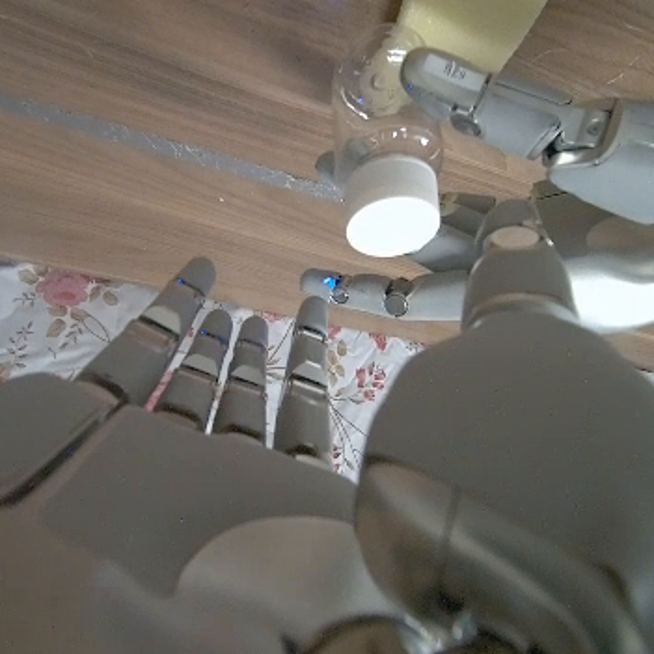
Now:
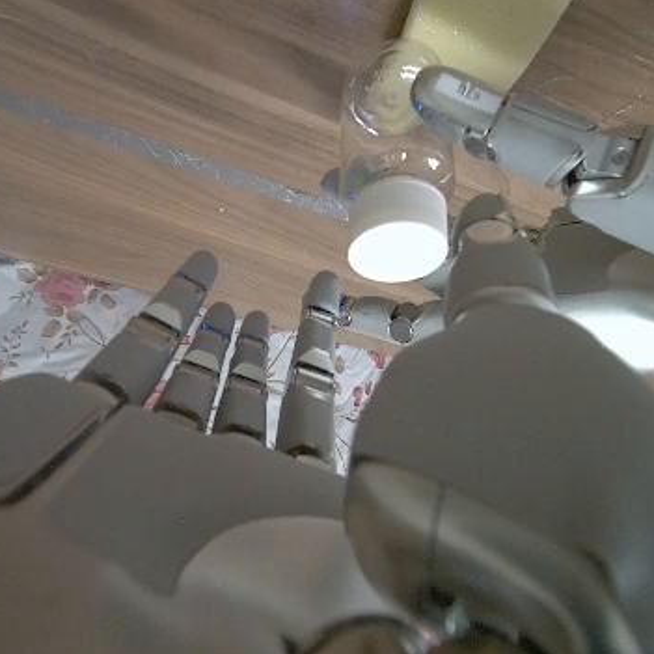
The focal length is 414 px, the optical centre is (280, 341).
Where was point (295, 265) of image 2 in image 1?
[293, 250]
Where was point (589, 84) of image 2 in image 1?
[581, 55]
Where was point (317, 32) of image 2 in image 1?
[314, 17]
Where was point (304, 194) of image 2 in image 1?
[303, 179]
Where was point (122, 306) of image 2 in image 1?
[124, 302]
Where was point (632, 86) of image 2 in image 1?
[623, 55]
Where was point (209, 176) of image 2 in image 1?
[209, 166]
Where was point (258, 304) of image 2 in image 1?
[258, 294]
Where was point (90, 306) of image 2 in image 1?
[93, 304]
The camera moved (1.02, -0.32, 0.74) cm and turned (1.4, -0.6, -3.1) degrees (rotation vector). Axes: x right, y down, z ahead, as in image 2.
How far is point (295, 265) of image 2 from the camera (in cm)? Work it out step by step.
In image 1: (293, 250)
Lens distortion: small, but non-square pixels can throw off triangulation
Depth by eye ≈ 46.9 cm
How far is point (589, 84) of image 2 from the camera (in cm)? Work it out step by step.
In image 1: (581, 55)
Lens distortion: small, but non-square pixels can throw off triangulation
Depth by eye ≈ 24.9 cm
